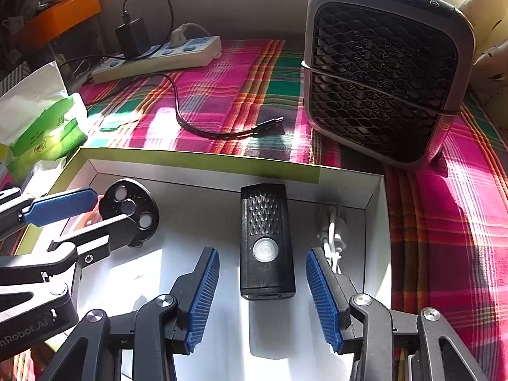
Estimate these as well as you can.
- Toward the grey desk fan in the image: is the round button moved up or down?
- Up
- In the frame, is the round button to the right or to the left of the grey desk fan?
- Left
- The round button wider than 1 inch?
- No
